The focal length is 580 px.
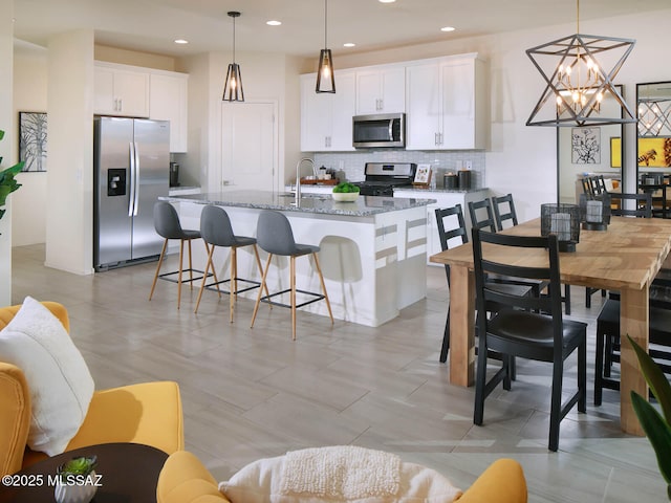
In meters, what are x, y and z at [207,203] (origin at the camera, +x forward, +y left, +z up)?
(5.17, 1.15, 0.43)

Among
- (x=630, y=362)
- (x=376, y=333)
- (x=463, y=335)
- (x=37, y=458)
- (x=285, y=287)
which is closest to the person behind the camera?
(x=37, y=458)

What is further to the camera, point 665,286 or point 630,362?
point 665,286

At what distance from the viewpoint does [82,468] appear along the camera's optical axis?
48.0 inches

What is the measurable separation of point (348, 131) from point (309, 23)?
67.6 inches

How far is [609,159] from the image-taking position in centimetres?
581

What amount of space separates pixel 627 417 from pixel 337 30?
4916 mm

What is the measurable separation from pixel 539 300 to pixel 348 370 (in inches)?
53.6

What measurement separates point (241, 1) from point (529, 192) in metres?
3.58

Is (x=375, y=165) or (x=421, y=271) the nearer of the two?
(x=421, y=271)

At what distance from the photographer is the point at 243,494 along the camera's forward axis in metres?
0.89

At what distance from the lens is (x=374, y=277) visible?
4375 mm

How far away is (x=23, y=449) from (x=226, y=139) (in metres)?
6.38

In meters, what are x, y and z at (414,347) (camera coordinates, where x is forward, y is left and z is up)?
(3.88, -0.53, -0.64)

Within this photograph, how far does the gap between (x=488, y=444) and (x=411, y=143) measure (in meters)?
4.84

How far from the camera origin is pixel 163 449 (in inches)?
68.1

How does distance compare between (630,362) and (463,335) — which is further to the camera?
(463,335)

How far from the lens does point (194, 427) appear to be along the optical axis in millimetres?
2721

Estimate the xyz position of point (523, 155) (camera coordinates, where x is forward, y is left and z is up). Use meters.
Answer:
(6.38, -2.07, 1.06)

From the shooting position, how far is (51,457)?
1.55 m

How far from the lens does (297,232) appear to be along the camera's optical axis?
190 inches

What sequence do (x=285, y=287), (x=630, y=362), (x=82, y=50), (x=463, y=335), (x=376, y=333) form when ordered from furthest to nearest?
1. (x=82, y=50)
2. (x=285, y=287)
3. (x=376, y=333)
4. (x=463, y=335)
5. (x=630, y=362)

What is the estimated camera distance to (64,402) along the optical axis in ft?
5.58
